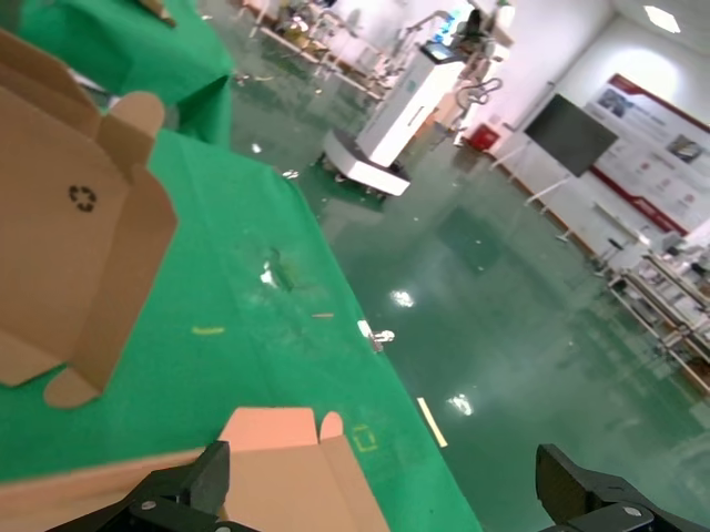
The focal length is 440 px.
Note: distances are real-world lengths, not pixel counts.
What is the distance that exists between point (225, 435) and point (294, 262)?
458mm

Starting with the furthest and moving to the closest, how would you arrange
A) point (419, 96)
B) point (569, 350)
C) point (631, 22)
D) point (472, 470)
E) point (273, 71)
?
point (631, 22)
point (273, 71)
point (569, 350)
point (419, 96)
point (472, 470)

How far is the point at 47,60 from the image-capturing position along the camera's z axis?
0.330m

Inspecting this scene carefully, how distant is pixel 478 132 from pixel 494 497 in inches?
259.22

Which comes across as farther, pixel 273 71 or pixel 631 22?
pixel 631 22

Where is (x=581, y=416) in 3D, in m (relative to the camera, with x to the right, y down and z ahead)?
(1.549, 1.018, 2.974)

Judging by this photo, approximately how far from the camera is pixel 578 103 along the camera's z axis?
693.5cm

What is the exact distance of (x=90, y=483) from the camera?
15.28 inches

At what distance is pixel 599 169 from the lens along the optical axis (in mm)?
6625

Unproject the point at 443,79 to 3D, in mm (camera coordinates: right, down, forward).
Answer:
(571, -1264, 2882)

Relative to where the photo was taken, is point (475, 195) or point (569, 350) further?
point (475, 195)

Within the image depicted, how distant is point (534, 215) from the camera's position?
6684 mm

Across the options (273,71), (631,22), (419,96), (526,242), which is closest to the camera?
(419,96)

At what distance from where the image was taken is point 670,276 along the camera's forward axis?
17.085 feet

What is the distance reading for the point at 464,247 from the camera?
4159mm

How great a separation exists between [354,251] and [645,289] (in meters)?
4.517

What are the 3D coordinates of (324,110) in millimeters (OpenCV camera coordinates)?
(-353, -1705, 4660)

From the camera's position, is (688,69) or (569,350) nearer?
(569,350)

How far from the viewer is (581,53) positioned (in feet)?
22.829

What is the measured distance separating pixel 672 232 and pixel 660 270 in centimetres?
95.4

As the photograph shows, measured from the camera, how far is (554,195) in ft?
22.096

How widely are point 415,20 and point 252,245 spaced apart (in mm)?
5988

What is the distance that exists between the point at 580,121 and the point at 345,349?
6928 millimetres
